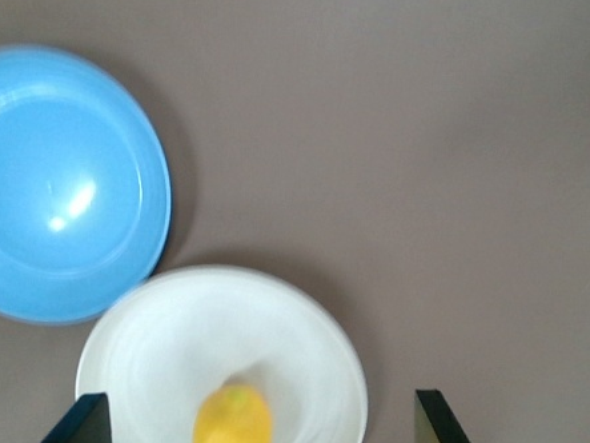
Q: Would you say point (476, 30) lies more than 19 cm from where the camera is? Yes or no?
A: yes
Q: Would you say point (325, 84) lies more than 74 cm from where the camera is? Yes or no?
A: no
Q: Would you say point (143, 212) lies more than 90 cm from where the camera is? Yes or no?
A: no
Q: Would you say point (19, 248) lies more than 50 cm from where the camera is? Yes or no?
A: no
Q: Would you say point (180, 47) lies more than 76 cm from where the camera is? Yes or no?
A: no
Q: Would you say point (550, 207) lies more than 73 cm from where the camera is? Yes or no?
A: no
